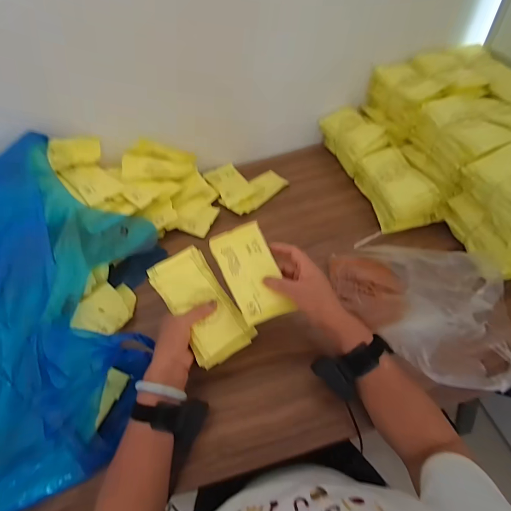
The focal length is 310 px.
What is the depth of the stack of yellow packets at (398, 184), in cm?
67.5
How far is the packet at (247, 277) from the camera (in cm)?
48.3
